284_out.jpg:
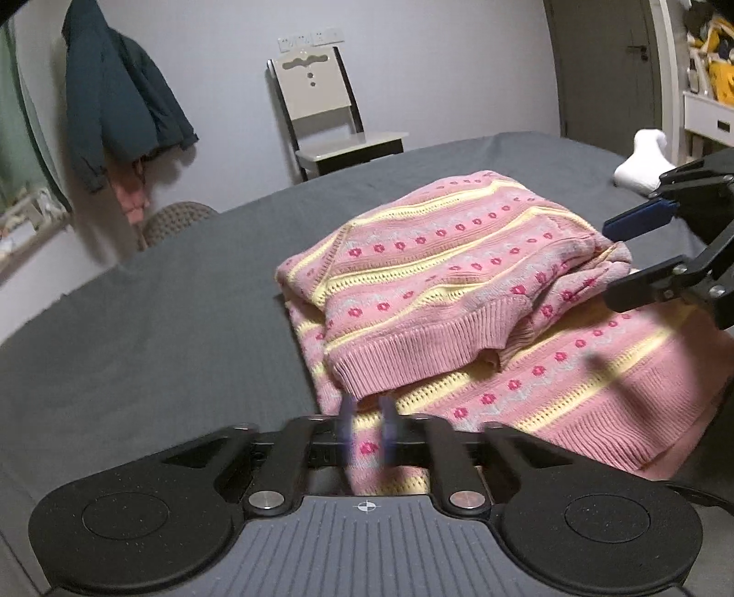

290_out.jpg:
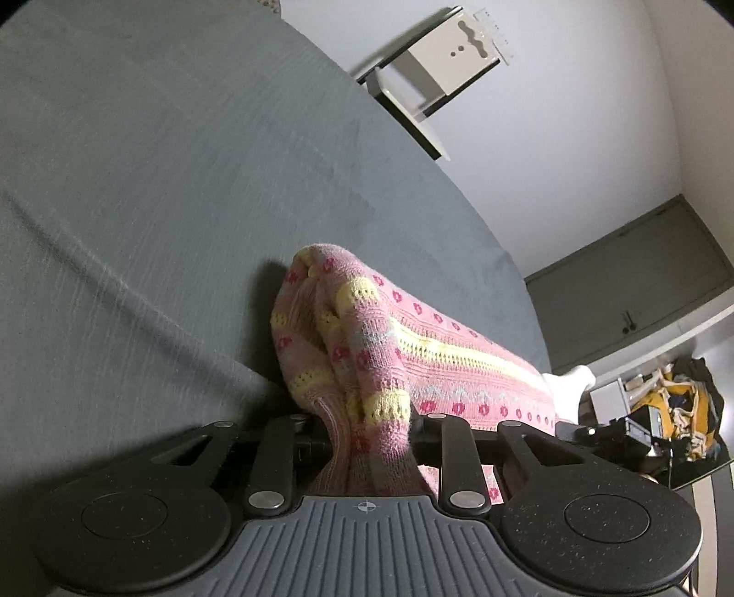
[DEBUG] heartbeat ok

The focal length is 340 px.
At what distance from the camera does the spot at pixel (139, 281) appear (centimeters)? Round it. 12 cm
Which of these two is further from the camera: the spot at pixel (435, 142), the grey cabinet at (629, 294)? the grey cabinet at (629, 294)
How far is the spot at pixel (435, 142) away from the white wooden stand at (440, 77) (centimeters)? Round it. 40 cm
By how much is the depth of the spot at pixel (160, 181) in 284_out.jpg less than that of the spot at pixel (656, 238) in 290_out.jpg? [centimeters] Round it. 68 cm
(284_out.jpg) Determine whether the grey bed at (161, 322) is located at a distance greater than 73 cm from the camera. no
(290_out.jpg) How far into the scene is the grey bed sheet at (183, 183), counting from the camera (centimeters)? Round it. 15 cm
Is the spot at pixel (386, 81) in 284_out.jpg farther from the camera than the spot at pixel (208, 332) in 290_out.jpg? yes
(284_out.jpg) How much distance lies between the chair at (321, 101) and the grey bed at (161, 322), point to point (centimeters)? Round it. 153 cm
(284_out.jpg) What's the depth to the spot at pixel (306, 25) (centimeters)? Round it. 125 cm
